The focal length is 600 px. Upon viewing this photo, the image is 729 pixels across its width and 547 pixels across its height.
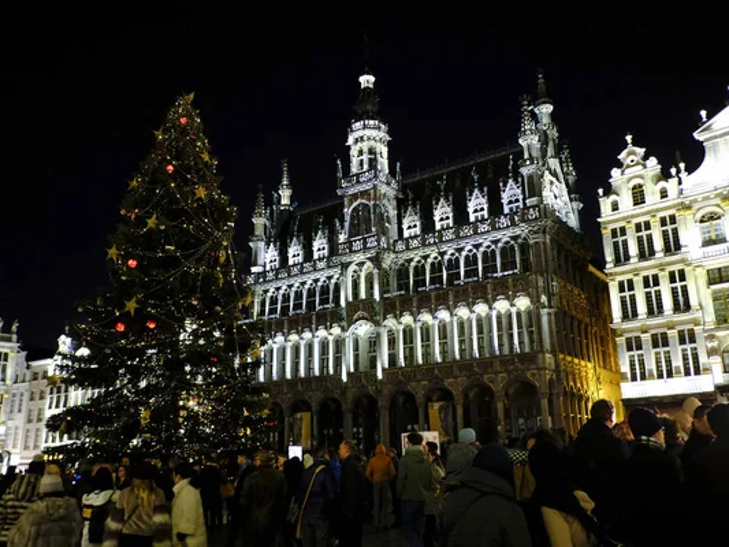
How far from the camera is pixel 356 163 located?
142ft

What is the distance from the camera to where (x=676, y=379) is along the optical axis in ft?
98.9

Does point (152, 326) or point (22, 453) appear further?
point (22, 453)

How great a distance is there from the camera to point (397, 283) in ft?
133

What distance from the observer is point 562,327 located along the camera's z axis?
113 feet

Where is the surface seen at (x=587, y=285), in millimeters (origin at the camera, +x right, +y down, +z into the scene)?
(14866, 774, 39906)

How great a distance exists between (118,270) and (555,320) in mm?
25305

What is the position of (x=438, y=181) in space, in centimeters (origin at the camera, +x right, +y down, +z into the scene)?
(539, -673, 4391)

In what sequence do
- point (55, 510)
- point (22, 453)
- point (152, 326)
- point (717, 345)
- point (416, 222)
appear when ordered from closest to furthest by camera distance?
point (55, 510), point (152, 326), point (717, 345), point (416, 222), point (22, 453)

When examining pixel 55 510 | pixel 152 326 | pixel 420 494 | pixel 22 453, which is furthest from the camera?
pixel 22 453

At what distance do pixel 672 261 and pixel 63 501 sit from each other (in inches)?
1235

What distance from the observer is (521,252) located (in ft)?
117

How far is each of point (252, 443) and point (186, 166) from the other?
7593mm

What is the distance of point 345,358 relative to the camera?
131 ft

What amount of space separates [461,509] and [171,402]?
450 inches

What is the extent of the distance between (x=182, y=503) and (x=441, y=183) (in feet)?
123

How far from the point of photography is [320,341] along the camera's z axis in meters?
42.6

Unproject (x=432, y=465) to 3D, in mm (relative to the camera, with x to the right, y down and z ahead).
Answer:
(1320, 3705, 11618)

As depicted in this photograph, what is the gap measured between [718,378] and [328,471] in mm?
25481

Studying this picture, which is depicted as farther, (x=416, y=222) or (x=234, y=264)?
(x=416, y=222)

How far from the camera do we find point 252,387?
15.9 meters

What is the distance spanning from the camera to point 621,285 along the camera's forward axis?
3326 centimetres
